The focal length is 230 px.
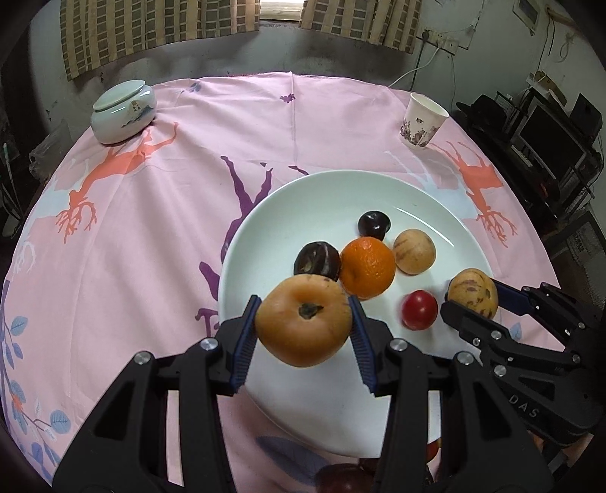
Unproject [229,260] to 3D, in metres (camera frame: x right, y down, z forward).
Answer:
(-0.052, 0.014, 0.161)

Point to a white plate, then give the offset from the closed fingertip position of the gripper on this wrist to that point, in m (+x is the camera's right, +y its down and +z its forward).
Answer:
(266,228), offset (-0.030, -0.045, 0.059)

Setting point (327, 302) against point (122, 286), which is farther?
point (122, 286)

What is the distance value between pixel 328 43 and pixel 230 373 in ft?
3.54

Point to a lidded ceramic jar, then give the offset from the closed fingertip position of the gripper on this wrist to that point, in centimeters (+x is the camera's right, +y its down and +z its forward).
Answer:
(123, 112), offset (-29.0, -24.1, 11.8)

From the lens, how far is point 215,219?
8.60 inches

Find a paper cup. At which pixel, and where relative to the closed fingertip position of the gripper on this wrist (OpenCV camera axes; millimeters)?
(422, 121), offset (186, -221, 163)

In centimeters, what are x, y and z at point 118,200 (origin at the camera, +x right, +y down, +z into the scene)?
(-22.6, -4.9, 21.7)

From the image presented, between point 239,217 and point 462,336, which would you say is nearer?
point 462,336

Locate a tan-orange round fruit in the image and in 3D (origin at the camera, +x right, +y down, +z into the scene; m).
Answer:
(303, 319), at (0.000, 0.033, 0.095)

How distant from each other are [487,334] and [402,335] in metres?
0.09

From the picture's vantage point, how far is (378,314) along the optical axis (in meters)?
0.18

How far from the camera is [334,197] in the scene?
22.6 centimetres

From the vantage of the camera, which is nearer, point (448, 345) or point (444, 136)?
point (448, 345)

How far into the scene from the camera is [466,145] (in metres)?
0.37

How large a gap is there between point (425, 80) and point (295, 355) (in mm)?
1260

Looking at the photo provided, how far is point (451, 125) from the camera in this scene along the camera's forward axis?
1.364ft

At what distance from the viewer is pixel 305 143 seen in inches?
12.04

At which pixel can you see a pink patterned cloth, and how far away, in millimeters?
[152, 235], 198 millimeters

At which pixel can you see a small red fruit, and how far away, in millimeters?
(418, 309), 160 millimeters

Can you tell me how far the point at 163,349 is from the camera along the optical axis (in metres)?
0.14

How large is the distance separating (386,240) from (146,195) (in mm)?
269

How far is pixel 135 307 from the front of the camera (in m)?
0.16
